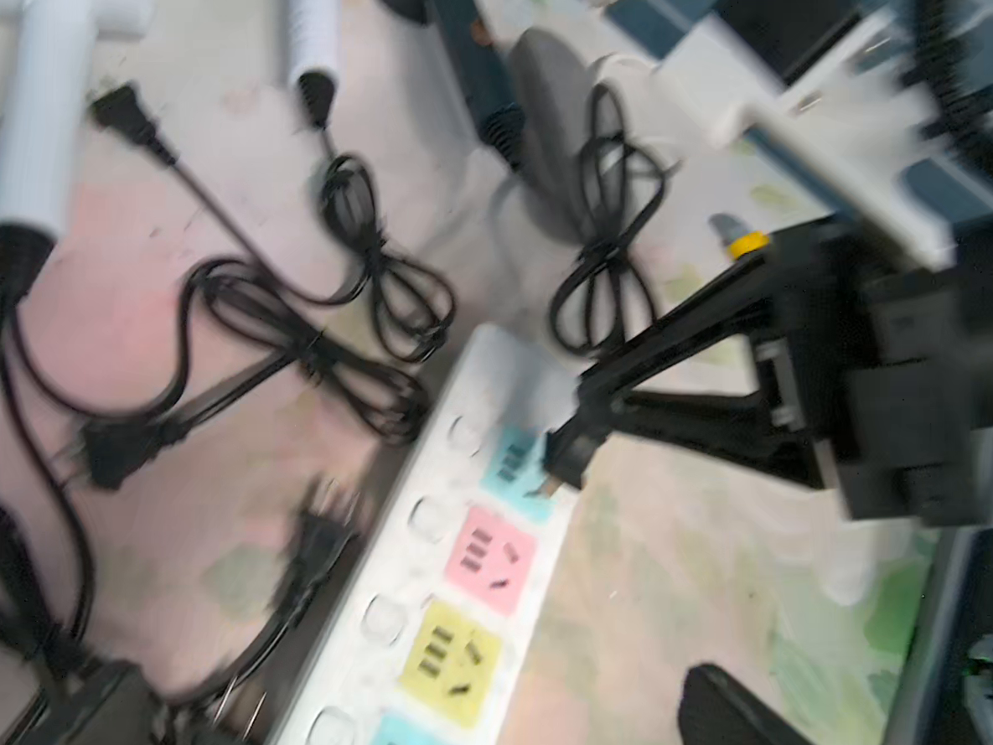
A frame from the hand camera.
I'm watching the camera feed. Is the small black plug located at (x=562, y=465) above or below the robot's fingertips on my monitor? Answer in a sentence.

In the picture, the small black plug located at (x=562, y=465) is above the robot's fingertips.

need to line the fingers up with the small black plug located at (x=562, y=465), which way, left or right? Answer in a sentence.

To grasp the small black plug located at (x=562, y=465), the jaws have to slide right.

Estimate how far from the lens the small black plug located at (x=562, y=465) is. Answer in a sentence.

The distance between the camera and the small black plug located at (x=562, y=465) comes out to 0.225 metres.

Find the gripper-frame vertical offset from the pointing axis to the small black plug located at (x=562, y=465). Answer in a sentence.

The gripper's vertical error to the small black plug located at (x=562, y=465), expressed in its own frame, is 0.054 metres down.

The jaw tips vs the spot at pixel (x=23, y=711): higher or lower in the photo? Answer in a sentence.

The jaw tips are higher in the photo.

